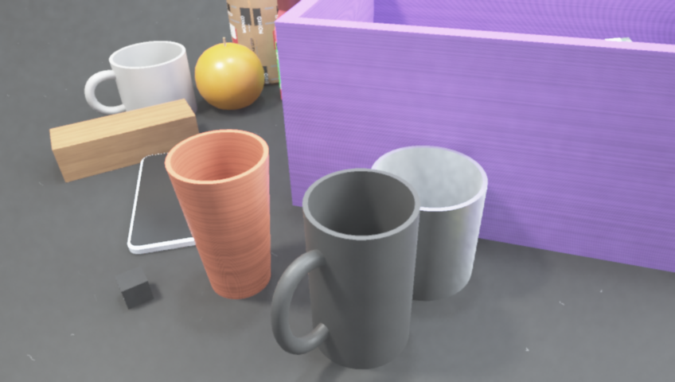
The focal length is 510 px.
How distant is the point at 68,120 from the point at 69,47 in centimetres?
28.0

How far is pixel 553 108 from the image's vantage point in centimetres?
34.7

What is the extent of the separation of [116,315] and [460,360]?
0.25 meters

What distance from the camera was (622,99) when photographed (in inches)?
13.01

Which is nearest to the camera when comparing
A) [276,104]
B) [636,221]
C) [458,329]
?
[458,329]

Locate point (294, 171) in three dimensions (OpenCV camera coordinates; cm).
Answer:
(-3.8, -1.7, 44.9)

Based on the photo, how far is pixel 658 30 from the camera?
51.9 centimetres

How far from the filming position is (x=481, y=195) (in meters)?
0.34

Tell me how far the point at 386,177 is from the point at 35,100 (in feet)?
1.87

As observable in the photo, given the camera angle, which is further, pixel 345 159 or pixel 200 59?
pixel 200 59

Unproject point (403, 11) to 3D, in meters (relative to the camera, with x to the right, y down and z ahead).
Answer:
(0.076, -0.207, 0.586)

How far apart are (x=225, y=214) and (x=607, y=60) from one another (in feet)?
0.85

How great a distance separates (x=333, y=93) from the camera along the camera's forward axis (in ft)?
1.29

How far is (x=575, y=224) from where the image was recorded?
1.291 feet

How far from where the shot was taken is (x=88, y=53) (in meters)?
0.81

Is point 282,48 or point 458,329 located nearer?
point 458,329

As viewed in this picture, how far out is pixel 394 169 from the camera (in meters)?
0.39
